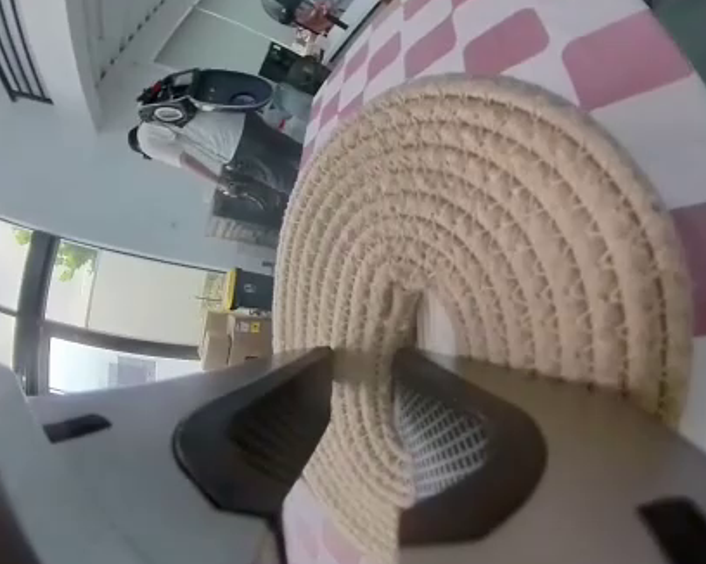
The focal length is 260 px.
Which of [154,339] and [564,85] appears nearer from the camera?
[564,85]

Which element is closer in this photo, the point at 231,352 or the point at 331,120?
the point at 331,120

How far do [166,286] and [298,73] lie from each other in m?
3.222

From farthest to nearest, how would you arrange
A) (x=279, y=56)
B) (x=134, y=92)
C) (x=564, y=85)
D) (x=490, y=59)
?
(x=279, y=56) → (x=134, y=92) → (x=490, y=59) → (x=564, y=85)

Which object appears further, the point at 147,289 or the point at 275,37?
the point at 275,37

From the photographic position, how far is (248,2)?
282.2 cm

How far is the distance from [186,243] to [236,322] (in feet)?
3.618

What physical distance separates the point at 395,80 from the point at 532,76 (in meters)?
0.192

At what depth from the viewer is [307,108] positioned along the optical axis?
9.079ft

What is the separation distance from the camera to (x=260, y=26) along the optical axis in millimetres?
3005

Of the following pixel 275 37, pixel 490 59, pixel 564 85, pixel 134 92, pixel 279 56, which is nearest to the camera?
pixel 564 85

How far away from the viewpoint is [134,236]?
7.300 ft

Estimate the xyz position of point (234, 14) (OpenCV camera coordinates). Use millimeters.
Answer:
(-2110, -4322, 2720)

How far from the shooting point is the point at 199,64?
2517mm

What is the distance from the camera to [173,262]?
257.7cm

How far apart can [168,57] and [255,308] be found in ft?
11.571

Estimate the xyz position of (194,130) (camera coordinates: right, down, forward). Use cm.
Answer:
(-90.3, -79.8, 116.4)

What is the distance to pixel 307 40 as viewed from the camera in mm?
3298

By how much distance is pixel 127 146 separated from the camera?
2.083 m

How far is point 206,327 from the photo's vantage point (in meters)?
2.383

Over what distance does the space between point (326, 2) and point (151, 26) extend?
295.1 cm

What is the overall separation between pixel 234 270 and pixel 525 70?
2.530 meters

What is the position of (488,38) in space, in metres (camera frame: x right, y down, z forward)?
(0.124, -0.212, 0.152)
